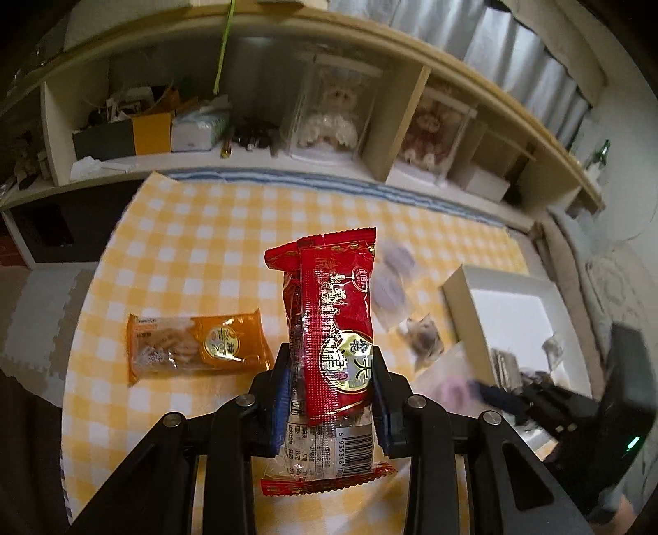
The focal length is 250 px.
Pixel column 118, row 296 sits 0.21 m from the camera.
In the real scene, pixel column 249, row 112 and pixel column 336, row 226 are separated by 0.41 m, point to point.
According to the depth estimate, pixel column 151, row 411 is 0.17 m from the camera.
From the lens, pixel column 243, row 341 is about 0.21 m away.
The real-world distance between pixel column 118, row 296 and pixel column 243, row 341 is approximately 0.15 m.
